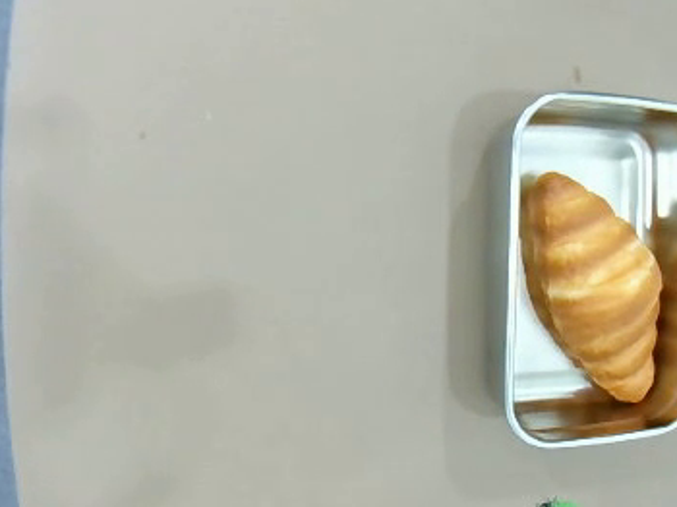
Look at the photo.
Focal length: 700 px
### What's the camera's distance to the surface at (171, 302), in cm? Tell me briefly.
It's about 37.2 cm away.

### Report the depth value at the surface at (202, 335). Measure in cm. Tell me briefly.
About 37.6 cm from the camera.

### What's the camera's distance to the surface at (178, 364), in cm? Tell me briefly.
I'd estimate 37.5 cm.

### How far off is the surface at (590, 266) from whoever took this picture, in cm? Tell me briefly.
I'd estimate 36.0 cm.

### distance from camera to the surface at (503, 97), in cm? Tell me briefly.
39.3 cm.

